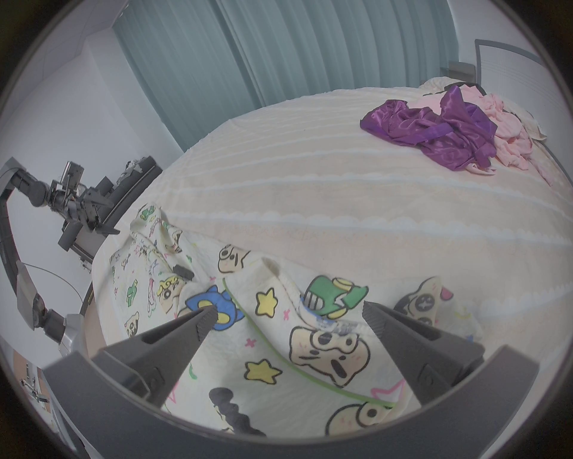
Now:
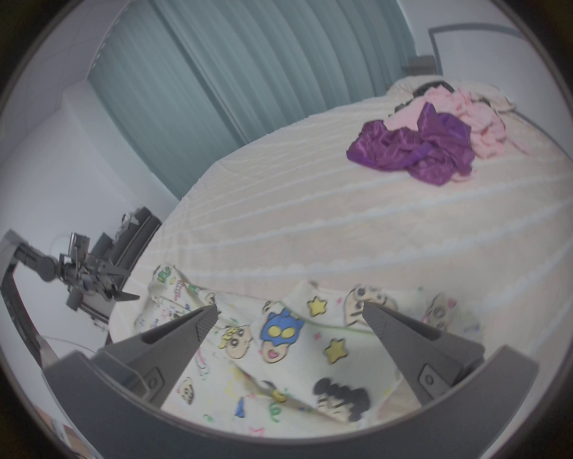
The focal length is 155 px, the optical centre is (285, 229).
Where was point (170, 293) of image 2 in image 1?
[147, 230]
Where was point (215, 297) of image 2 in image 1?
[181, 234]
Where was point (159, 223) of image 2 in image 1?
[161, 172]
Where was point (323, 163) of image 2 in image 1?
[333, 127]
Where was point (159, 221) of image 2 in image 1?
[161, 171]
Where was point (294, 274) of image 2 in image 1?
[267, 222]
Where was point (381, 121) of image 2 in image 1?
[405, 102]
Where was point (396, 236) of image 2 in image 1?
[393, 204]
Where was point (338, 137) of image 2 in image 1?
[357, 110]
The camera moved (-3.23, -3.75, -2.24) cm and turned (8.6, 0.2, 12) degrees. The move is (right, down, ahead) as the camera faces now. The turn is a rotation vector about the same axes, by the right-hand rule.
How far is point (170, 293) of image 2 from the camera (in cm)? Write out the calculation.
Match in image 1: (147, 230)
Lens distortion: too large to triangulate
Estimated depth ≈ 27.4 cm
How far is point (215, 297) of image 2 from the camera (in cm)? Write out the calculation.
Match in image 1: (181, 234)
Lens distortion: too large to triangulate
Estimated depth ≈ 20.9 cm
